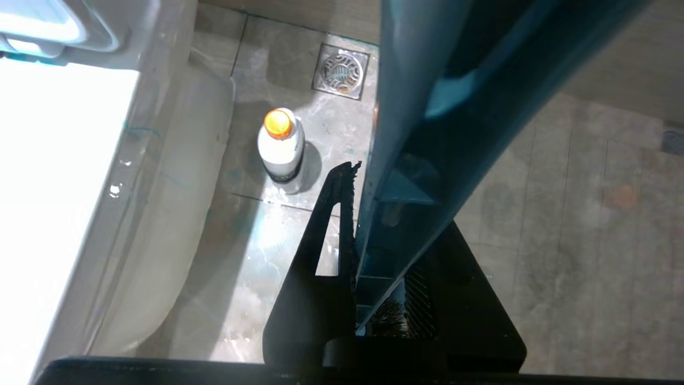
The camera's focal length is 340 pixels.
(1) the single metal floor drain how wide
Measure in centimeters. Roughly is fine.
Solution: 10cm
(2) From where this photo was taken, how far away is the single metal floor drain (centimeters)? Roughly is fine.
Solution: 73cm
